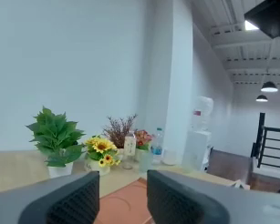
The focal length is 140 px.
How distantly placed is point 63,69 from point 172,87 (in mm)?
970

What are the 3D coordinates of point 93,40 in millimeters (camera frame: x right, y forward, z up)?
(-341, 922, 542)

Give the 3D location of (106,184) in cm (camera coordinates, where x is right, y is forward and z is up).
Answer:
(-14.1, 55.0, -31.9)

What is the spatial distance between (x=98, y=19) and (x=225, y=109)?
4.417m

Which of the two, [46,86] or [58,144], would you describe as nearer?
[58,144]

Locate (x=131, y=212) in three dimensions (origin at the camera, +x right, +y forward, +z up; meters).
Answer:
(-0.016, 0.324, -0.271)

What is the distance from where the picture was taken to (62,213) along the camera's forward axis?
61mm

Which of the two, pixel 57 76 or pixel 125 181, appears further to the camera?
pixel 57 76

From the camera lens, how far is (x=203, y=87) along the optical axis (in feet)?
8.318

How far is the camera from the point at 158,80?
1353 mm

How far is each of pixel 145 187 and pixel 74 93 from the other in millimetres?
759

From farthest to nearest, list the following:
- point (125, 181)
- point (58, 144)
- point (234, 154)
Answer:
point (234, 154) > point (125, 181) > point (58, 144)

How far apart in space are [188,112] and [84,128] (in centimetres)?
116.7

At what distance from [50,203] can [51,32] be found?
1.004m

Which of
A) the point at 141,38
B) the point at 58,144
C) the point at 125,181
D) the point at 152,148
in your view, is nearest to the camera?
the point at 58,144

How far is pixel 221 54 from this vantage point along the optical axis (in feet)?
10.658

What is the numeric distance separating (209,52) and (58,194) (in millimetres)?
3235

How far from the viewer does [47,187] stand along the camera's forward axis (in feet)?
0.231

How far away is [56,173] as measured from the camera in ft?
1.464

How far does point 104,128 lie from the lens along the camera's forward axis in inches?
43.47

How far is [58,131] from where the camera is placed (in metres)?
0.463

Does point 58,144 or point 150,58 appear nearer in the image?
point 58,144

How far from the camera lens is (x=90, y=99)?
98.5 centimetres
